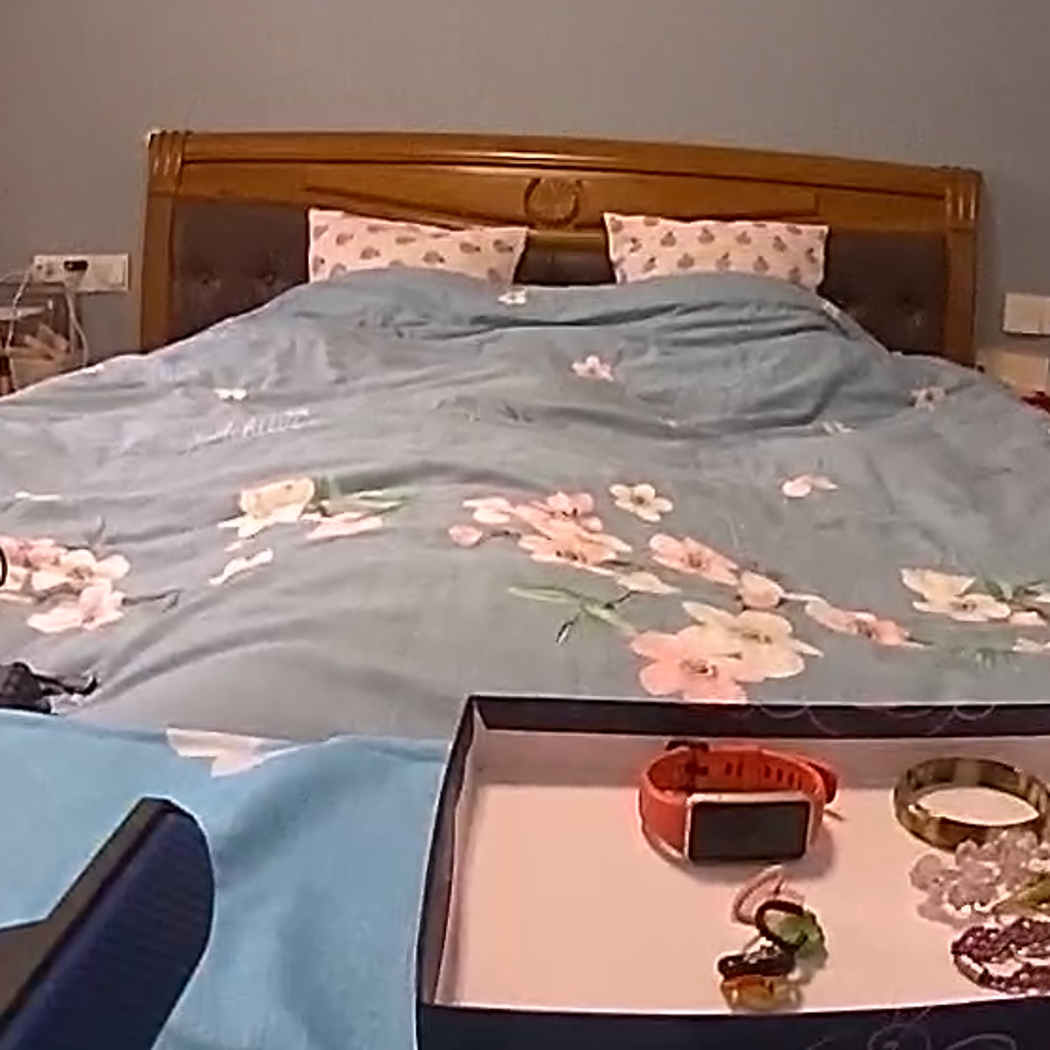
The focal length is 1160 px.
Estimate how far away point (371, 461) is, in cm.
102.4
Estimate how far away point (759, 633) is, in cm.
73.6
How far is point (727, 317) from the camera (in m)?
2.067
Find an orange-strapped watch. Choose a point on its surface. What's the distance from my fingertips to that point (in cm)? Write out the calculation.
Where the fingertips would meet: pixel (671, 777), depth ≈ 13.1 cm
Orange-strapped watch: pixel (717, 804), depth ≈ 36.5 cm
Forward = object depth − fingertip depth = 36.5 − 13.1 = 23.4 cm
Right of the fingertips ≈ 1.4 cm
Down from the fingertips ≈ 7.2 cm
Distance = √(forward² + right² + down²) = √(23.4² + 1.4² + 7.2²) = 24.5 cm
